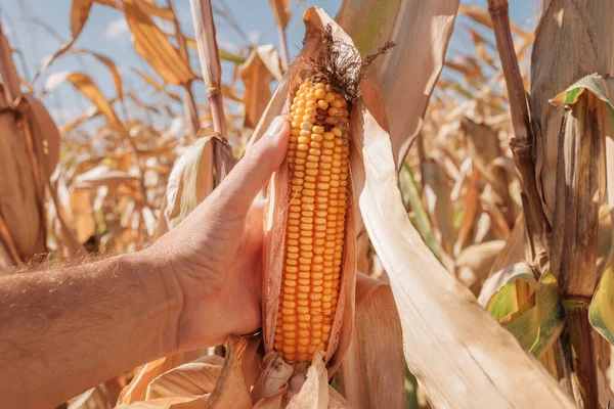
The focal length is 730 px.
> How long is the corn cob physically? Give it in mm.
Approx. 188 mm.
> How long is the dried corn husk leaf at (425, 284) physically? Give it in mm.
Approx. 235 mm.
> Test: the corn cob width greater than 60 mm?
No.
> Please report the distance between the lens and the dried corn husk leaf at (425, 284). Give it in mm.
Approx. 400 mm.
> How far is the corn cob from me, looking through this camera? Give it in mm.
Approx. 489 mm.
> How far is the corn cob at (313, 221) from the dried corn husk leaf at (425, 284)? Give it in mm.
Approx. 112 mm.
